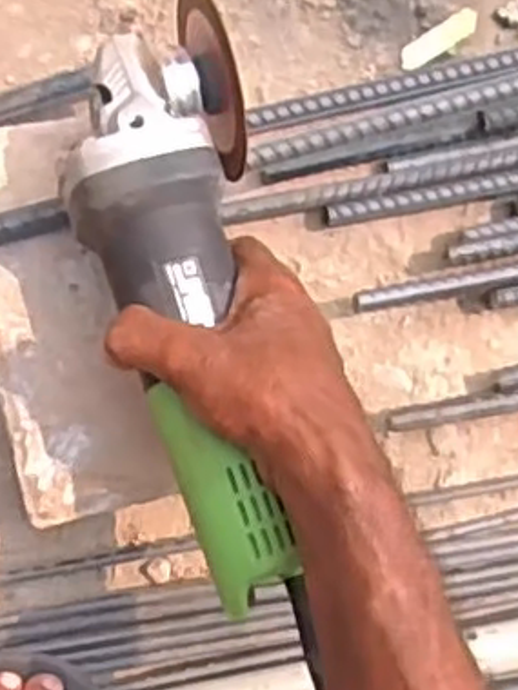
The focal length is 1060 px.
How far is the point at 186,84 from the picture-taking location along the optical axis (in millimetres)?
503

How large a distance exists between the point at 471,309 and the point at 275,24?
21.8 centimetres

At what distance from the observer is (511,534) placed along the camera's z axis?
0.654 m

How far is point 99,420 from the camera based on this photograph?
0.553 m

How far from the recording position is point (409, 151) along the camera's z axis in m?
0.667

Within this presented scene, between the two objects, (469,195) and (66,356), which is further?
(469,195)

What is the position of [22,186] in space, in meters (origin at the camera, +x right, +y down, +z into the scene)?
(-0.125, -0.084, 0.562)

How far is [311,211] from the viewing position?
2.162ft

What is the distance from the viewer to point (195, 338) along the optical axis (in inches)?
17.42

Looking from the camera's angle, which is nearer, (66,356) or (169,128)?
(169,128)

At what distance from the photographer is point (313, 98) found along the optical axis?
66.1cm

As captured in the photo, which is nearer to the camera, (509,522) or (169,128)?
(169,128)

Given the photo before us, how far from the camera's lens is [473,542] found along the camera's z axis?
64.9 centimetres

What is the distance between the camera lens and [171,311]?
0.471m

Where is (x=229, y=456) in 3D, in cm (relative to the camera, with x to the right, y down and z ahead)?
(-1.3, 4.9, 45.7)

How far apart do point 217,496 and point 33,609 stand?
20.6cm

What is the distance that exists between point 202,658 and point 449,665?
267mm

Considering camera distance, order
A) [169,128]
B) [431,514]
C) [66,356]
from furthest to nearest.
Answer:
[431,514]
[66,356]
[169,128]

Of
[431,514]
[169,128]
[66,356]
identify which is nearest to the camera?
[169,128]

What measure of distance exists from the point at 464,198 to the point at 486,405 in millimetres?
131

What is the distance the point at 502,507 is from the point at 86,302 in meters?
0.289

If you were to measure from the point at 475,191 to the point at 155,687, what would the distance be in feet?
1.176

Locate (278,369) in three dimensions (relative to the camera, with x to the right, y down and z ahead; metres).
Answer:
(0.008, 0.010, 0.427)
